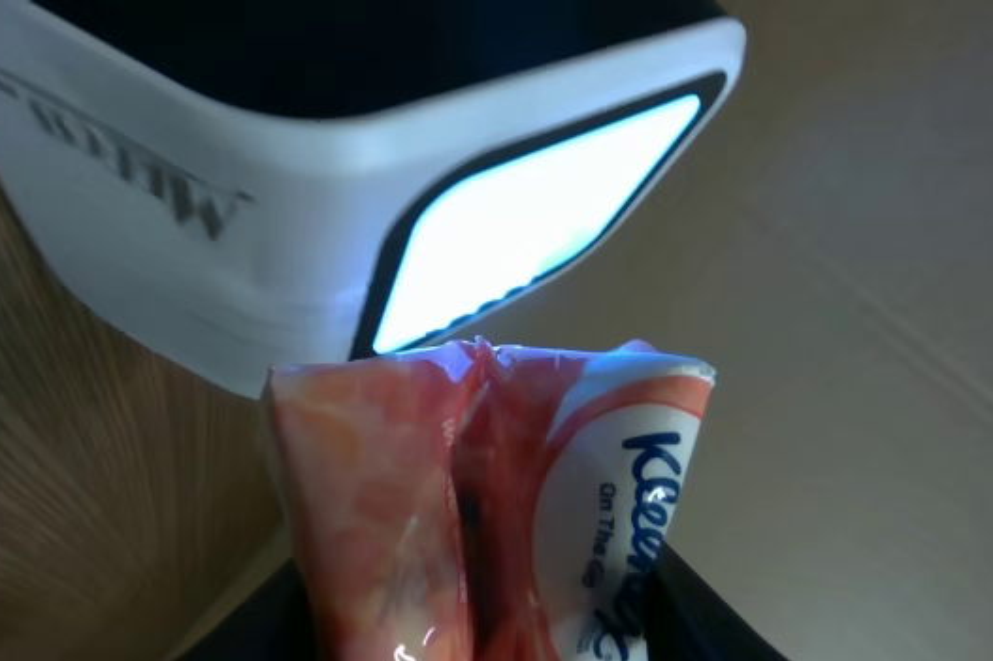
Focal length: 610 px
Q1. What planar nudge makes the fingers point straight at the pink-orange tissue pack near (483, 460)? Reply in plain English.
A1. Needs 0 centimeters to the right and 2 centimeters up to point at the pink-orange tissue pack near (483, 460).

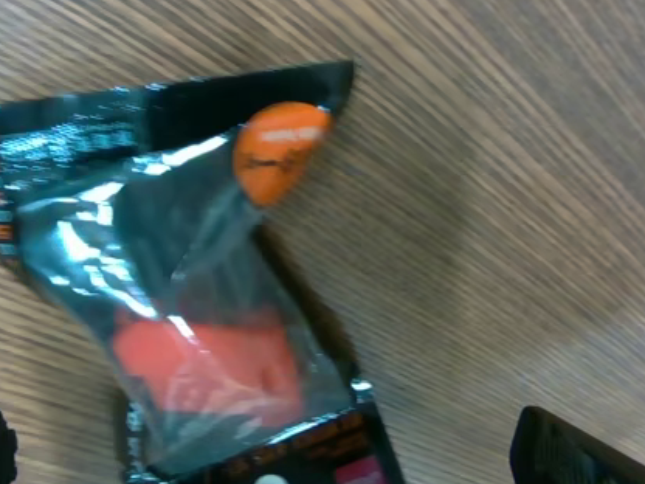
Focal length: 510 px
Q2. What planar nudge makes the fingers point straight at the packet near (115, 183)? Reply in plain English.
A2. Needs 3 centimeters to the left and 4 centimeters up to point at the packet near (115, 183).

